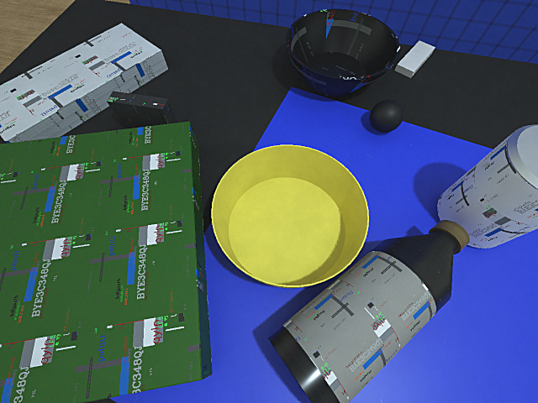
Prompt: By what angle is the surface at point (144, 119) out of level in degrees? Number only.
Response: 90

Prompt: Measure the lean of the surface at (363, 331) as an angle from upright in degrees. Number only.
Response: 85

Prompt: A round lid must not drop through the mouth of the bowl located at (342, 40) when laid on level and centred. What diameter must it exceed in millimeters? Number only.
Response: 141

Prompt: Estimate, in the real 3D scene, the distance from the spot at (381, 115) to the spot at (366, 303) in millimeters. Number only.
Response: 231

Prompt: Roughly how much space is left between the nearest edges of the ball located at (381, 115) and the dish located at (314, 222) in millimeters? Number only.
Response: 106

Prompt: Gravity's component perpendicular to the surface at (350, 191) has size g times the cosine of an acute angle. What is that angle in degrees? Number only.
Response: 81

